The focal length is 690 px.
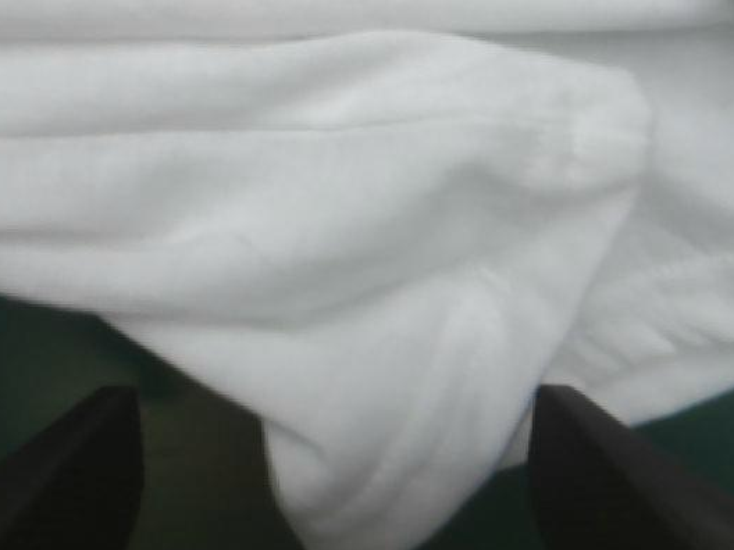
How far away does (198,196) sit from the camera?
4.98 inches

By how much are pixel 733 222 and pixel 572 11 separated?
5.6 centimetres

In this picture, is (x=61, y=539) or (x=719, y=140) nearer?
(x=61, y=539)

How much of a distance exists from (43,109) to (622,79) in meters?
0.108

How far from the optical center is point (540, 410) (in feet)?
0.381

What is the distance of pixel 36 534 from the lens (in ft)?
0.267

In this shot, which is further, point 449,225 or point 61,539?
point 449,225

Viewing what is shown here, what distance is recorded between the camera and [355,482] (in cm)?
13.7

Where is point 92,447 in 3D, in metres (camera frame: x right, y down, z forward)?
(-0.039, 0.024, 0.097)

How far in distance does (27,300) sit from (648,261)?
0.125 m

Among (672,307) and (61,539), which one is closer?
(61,539)

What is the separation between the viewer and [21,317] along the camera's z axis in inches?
5.12

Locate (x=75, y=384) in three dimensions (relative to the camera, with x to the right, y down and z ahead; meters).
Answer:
(-0.058, 0.022, 0.135)

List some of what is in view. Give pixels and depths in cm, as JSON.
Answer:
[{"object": "shirt", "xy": [367, 497], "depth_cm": 13.9}]

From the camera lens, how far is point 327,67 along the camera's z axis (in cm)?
12.6

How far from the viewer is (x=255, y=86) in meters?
0.124

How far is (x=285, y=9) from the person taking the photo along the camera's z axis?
0.397 feet
